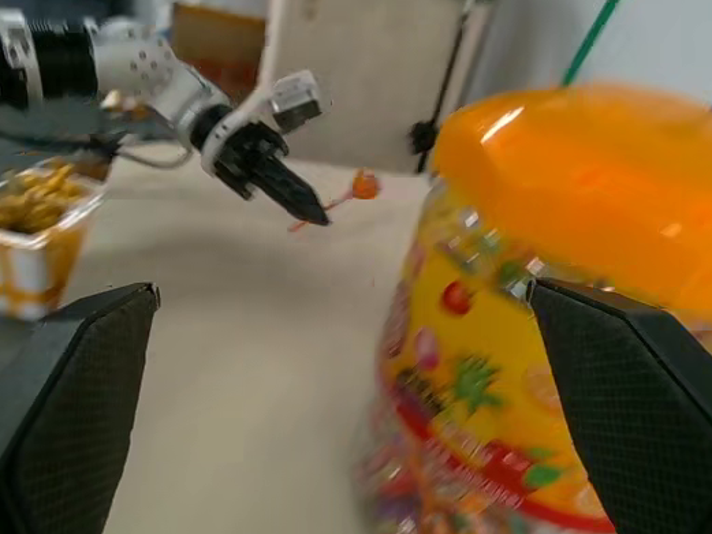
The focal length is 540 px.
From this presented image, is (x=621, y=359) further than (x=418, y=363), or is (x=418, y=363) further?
(x=418, y=363)

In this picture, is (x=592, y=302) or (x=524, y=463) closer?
(x=592, y=302)

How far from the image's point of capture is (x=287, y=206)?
446 mm

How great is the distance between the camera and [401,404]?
0.799 feet

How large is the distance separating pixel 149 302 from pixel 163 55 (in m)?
0.414

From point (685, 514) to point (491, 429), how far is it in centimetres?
14.8

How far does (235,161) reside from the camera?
443mm

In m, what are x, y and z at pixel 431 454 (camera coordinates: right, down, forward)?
(0.032, 0.081, 0.235)

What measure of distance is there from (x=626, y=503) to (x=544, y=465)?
14.0 centimetres

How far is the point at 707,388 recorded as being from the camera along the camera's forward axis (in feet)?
0.216

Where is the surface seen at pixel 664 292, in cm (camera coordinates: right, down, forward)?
(9.2, 0.8, 16.5)

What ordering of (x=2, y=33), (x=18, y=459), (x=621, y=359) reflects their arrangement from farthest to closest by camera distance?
(x=2, y=33) > (x=621, y=359) > (x=18, y=459)

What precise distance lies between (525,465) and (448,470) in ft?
0.114

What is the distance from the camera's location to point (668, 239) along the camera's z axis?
15.9cm

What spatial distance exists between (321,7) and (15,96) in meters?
0.759

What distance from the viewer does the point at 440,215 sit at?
0.219 metres

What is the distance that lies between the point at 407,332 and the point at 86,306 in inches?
6.68

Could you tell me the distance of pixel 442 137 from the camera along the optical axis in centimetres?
22.2

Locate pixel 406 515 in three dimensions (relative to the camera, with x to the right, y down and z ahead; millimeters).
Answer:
(24, 121, 263)

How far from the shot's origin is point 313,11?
1.017m

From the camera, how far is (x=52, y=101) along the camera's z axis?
0.404 m

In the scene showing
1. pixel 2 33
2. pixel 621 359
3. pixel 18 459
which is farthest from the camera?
pixel 2 33

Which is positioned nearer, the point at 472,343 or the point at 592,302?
the point at 592,302
